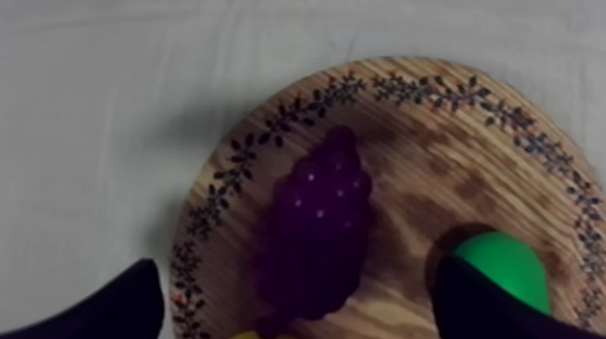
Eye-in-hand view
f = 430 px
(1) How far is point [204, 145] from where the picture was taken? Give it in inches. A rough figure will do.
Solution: The camera is 12 in from point [204, 145].
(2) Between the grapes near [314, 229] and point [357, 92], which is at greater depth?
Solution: Farther: point [357, 92]
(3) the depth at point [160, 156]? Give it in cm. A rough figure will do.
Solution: It's 30 cm away.
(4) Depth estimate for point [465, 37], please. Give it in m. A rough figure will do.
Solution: About 0.28 m from the camera.
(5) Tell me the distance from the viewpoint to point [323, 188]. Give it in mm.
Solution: Depth: 239 mm.
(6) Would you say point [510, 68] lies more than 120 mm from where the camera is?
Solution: yep
